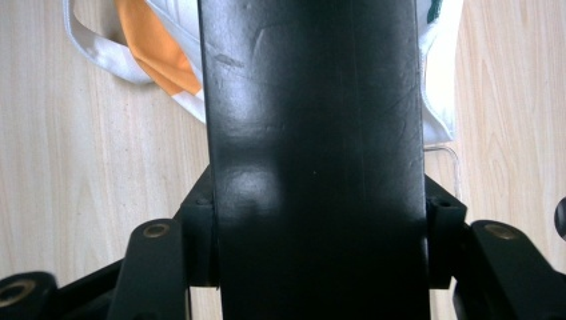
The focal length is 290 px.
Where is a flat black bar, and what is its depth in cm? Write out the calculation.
Position in the image: (314, 134)
Edge pixels: (209, 164), (423, 155)
Size in the image = sqrt((423 - 209)**2 + (164 - 155)**2) = 214 px
Physical size ~ 5.1 cm
Distance from the camera = focal length * physical size / size in the image = 290 * 5.1 / 214 = 6.9 cm
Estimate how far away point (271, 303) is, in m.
0.069
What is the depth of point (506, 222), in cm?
28.4
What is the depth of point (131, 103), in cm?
22.3
